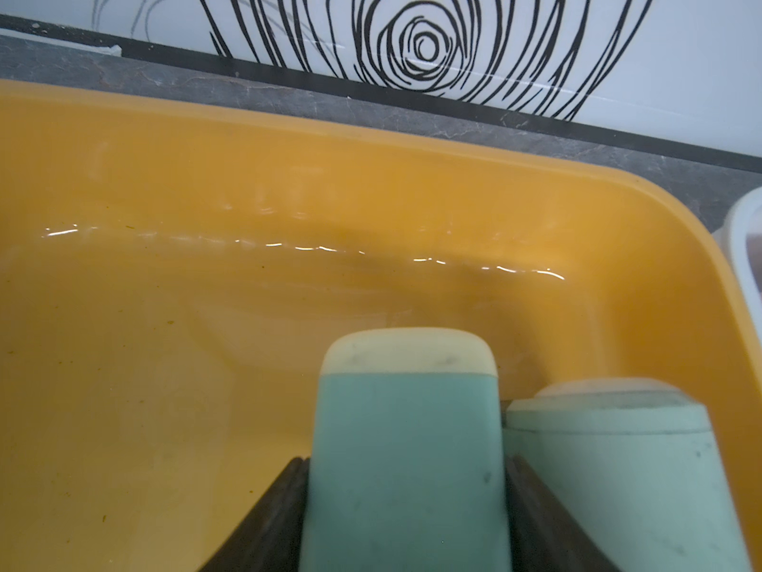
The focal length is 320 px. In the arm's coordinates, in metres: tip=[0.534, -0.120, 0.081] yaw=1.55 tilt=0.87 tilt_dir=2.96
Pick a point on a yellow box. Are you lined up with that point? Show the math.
Yellow box: at (174, 243)
Where the gripper would land if it went straight down: (404, 469)
Offset right in the image ≈ -0.115 m
Offset up in the image ≈ 0.099 m
Image right, in the arm's axes = (cos(yaw), sin(yaw)) = (cos(1.55), sin(1.55)) = (0.021, 1.000)
Image up, in the arm's axes = (-sin(yaw), cos(yaw)) = (-1.000, 0.021)
Move = offset right × image right + offset up × image up = -0.115 × (0.021, 1.000) + 0.099 × (-1.000, 0.021) = (-0.101, -0.113) m
New position = tip + move = (0.534, -0.120) + (-0.101, -0.113) = (0.433, -0.233) m
Distance to move = √((-0.101)² + (-0.113)²) = 0.152 m
Lined up (within 0.02 m)? 0.152 ≥ 0.02, so no
